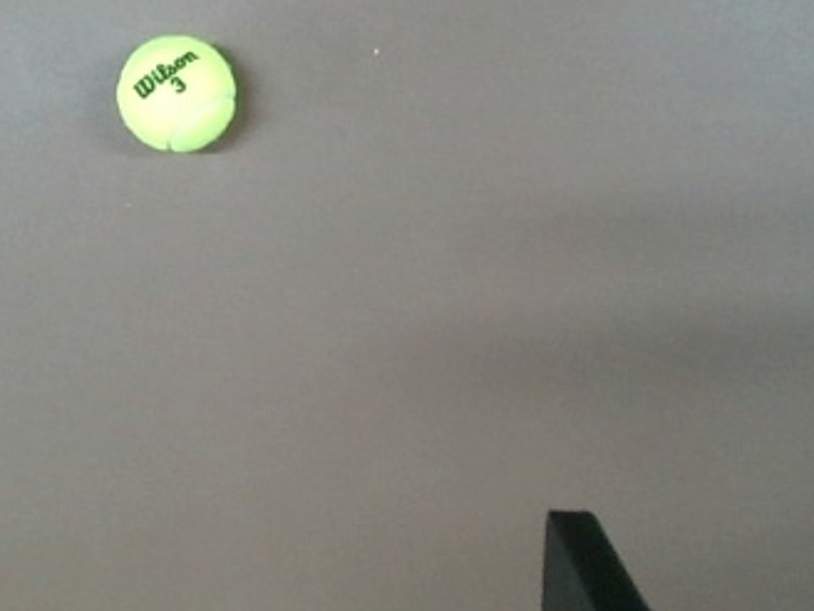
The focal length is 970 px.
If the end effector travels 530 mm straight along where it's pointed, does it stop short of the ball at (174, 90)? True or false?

false

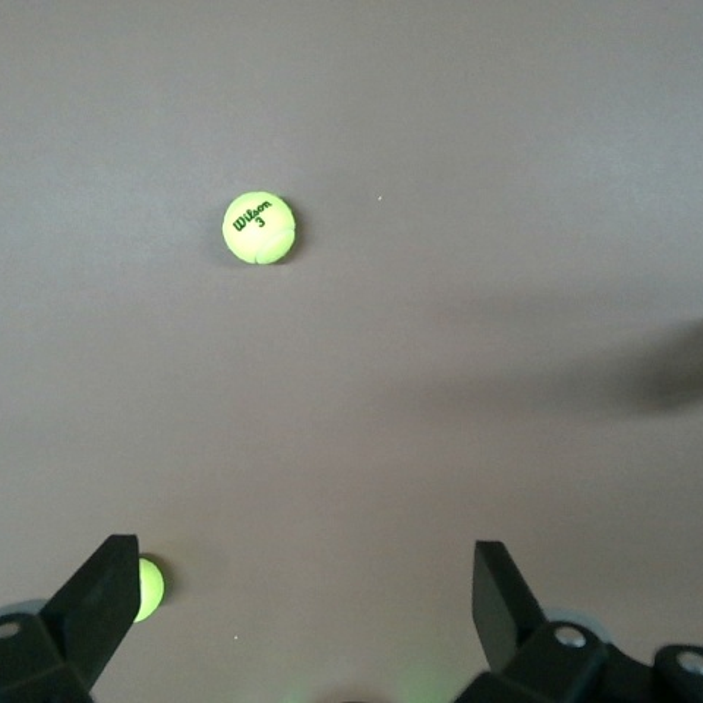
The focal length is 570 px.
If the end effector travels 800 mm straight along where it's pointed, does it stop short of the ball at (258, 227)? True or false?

false

